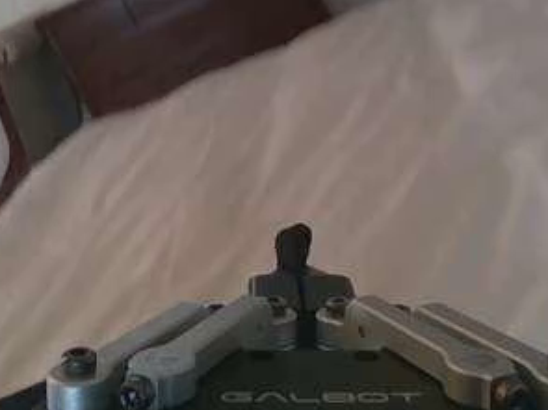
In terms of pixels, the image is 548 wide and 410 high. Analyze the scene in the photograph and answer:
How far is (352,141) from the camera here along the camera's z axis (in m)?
0.886

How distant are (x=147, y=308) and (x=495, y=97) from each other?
16.87 inches

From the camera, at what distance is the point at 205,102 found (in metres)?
1.367

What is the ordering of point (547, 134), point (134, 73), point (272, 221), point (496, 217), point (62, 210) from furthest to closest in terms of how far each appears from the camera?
point (134, 73), point (62, 210), point (272, 221), point (547, 134), point (496, 217)

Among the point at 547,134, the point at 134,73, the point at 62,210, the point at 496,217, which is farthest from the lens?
the point at 134,73

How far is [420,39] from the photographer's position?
3.729 ft

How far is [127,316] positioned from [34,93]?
2655mm

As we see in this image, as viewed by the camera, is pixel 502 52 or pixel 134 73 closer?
pixel 502 52

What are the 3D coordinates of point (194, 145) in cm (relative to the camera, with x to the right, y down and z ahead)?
(-12.5, -9.5, 114.0)

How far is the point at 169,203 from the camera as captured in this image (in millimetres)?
962

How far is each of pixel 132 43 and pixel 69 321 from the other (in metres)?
2.462

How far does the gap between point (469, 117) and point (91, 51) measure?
260.4 centimetres

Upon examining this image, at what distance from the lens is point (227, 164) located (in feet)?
3.329

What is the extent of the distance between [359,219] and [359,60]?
0.536 m

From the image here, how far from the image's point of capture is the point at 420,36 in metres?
1.146

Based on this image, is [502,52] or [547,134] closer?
[547,134]

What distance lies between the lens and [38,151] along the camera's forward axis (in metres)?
3.150

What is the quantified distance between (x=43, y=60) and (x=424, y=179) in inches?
112.34

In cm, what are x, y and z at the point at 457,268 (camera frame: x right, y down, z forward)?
(14.3, 4.8, 57.9)

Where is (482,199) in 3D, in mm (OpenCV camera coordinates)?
(182, -6, 643)

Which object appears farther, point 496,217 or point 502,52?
point 502,52

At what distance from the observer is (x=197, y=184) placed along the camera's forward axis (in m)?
0.977

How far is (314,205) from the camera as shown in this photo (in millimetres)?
782
